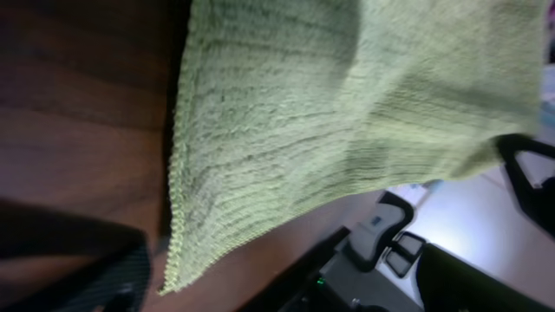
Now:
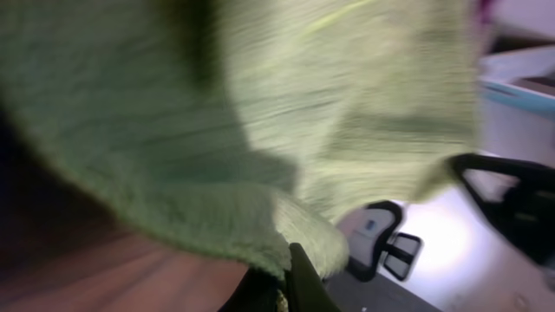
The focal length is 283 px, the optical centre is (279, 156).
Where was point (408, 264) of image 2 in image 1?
[409, 263]
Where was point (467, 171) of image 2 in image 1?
[517, 152]
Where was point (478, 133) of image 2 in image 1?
[534, 116]
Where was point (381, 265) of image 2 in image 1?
[382, 260]
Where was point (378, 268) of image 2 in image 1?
[378, 262]
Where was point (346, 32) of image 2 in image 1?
out of view
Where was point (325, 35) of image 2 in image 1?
out of view
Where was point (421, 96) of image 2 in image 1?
[484, 72]
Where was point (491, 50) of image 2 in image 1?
[547, 58]
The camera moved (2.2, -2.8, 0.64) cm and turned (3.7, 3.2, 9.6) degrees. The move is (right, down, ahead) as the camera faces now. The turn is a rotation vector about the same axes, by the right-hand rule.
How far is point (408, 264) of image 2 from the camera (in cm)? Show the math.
In image 1: (409, 263)
Lens distortion: small
Without the rotation = (409, 263) rotated by (-3.7, -3.2, -9.6) degrees = (411, 259)
Disparity in y = 259 − 264 = -5 px, too small to triangulate
Depth by eye ≈ 158.2 cm
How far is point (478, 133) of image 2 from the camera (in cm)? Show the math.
In image 1: (534, 116)
Lens distortion: small
Without the rotation = (534, 116) rotated by (-3.7, -3.2, -9.6) degrees = (496, 98)
Disparity in y = 98 − 133 = -35 px
Pixels from centre = 98 − 156 = -58 px
Depth = (focal length × move down − pixels from centre × move ahead) ÷ disparity = (283 × (-2.8) − (-58) × 0.64) ÷ (-35) = (-792.4 − (-37.12)) ÷ (-35) = -755.28 ÷ (-35) = 21.6 cm
